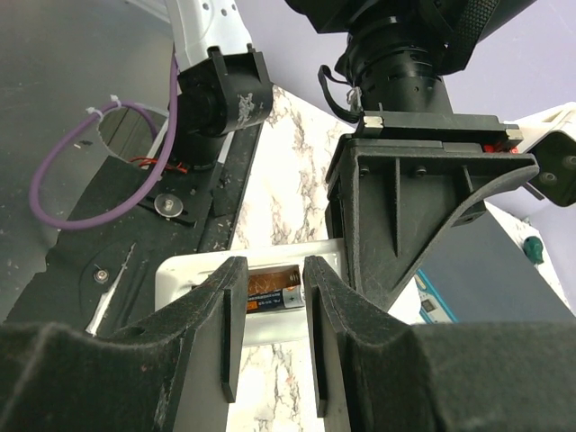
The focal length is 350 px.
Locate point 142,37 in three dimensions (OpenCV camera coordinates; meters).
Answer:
(-0.216, -0.264, 0.511)

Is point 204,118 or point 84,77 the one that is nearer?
point 204,118

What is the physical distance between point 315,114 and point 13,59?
1.399ft

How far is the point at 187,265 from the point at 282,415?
0.227 metres

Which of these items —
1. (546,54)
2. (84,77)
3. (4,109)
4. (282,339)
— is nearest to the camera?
(282,339)

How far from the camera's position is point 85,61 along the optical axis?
1.435 feet

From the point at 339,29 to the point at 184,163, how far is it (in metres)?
0.241

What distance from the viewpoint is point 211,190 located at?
1.406ft

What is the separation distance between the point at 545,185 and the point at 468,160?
3.00 inches

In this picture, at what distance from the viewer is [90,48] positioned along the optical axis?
45.3 cm

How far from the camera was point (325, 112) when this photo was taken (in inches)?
26.30

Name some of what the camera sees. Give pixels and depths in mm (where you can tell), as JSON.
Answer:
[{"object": "remote control", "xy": [193, 278]}, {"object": "battery", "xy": [286, 297], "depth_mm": 169}]

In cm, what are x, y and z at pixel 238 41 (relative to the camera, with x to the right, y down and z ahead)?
(-5.0, -16.7, 33.3)

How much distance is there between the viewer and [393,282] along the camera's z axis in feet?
0.541

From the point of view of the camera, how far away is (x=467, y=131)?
0.181 meters

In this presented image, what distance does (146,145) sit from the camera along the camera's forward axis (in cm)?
41.9

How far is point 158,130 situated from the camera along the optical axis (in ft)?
1.447

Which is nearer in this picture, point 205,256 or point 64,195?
point 205,256
